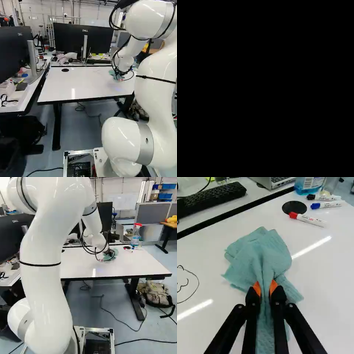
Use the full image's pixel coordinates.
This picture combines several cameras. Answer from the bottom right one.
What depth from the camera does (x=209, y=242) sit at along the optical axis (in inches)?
11.12

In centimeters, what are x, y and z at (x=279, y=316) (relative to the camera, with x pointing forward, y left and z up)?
(10.6, -1.7, -6.3)

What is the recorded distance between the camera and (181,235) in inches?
12.01

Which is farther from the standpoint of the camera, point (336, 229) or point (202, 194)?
point (202, 194)

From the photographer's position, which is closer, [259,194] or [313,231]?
[313,231]

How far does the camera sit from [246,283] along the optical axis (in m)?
0.197

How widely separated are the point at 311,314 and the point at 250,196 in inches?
18.71

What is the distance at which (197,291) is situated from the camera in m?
0.213

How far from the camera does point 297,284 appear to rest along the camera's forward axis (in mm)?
206

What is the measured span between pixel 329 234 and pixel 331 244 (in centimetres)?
3.7

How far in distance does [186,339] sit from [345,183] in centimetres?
329.3

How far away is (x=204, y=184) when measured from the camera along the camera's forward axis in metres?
0.459

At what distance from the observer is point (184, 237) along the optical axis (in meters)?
0.300

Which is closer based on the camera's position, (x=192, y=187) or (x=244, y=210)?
(x=244, y=210)

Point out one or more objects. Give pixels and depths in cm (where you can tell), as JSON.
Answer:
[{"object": "keyboard", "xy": [214, 195], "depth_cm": 34.6}, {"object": "green towel", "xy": [259, 257]}]

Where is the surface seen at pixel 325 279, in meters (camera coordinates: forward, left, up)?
(0.206, -0.142, -0.034)

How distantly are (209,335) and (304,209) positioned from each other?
0.453 meters

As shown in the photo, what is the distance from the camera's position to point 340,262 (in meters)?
0.224
